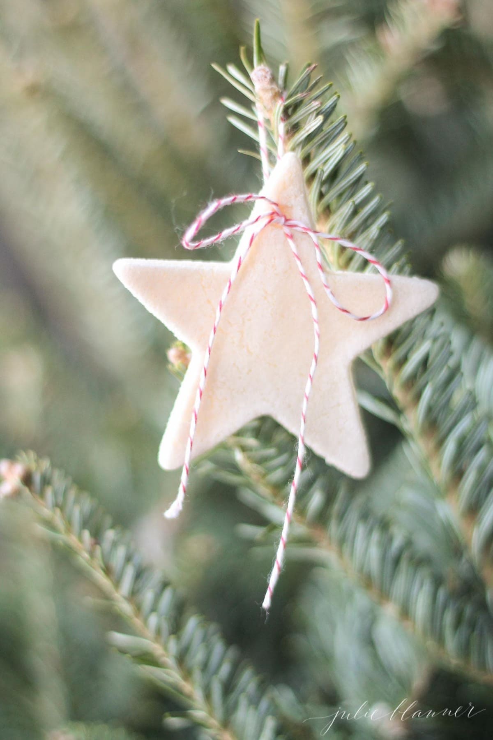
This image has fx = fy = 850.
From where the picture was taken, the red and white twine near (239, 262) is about 19.8 centimetres away.
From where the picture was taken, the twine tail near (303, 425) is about 20.2 centimetres away.
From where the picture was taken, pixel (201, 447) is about 20.4 centimetres away.
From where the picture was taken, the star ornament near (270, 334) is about 20.3 centimetres away.
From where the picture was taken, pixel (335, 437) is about 20.9 centimetres away.
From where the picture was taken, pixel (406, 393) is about 19.9 centimetres away.
